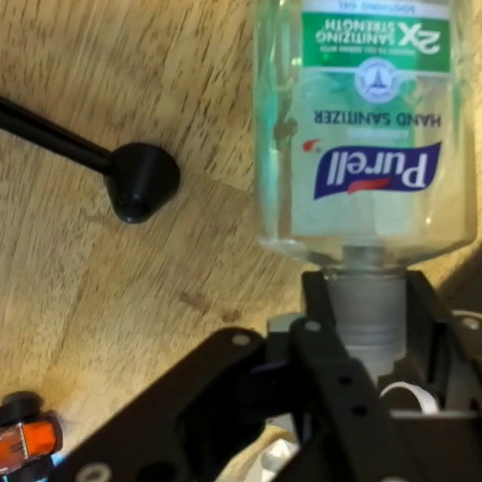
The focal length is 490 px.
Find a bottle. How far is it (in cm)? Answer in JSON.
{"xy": [363, 72], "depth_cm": 13.9}
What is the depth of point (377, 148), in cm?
13.9
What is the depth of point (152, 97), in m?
0.228
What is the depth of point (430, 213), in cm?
14.3
